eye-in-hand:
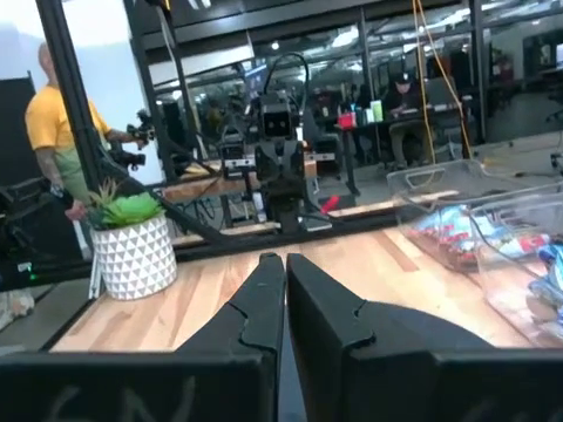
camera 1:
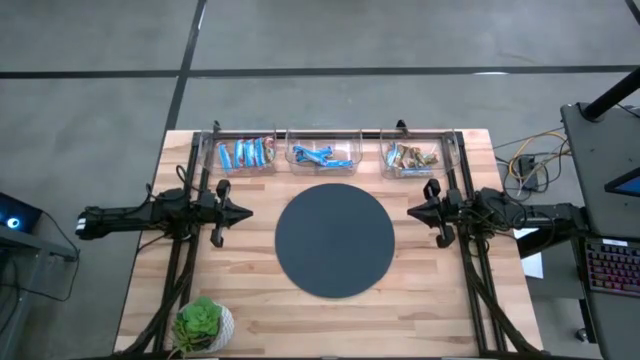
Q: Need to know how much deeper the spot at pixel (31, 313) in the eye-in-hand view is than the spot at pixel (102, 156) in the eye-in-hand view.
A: 2.012 m
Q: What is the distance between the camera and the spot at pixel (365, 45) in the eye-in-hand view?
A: 4.758 m
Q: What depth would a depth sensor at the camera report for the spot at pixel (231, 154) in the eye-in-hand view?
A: 0.610 m
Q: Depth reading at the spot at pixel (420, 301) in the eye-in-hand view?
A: 0.488 m
